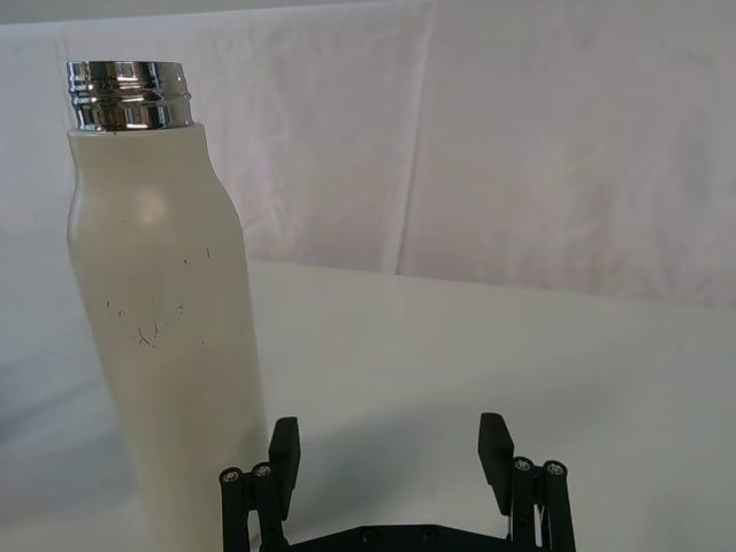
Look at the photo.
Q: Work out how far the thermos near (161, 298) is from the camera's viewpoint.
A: 17.9 cm
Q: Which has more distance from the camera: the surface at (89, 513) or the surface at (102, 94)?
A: The surface at (89, 513)
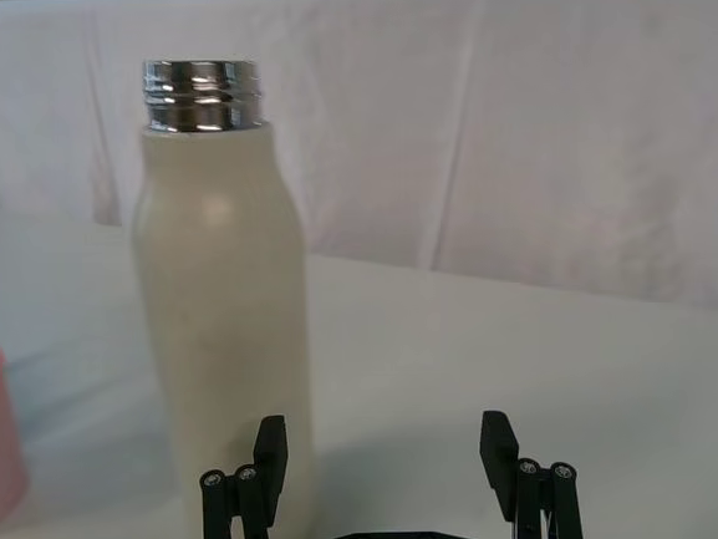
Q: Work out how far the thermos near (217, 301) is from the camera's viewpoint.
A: 18.7 cm
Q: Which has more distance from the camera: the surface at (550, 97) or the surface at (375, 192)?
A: The surface at (375, 192)
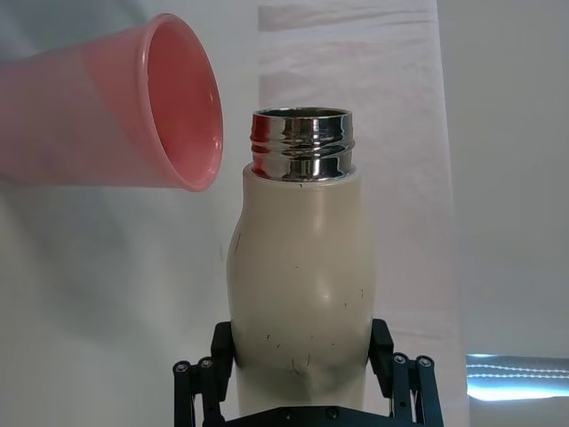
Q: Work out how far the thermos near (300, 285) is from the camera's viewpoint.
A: 13.0 cm
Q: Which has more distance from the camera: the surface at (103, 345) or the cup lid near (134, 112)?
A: The surface at (103, 345)
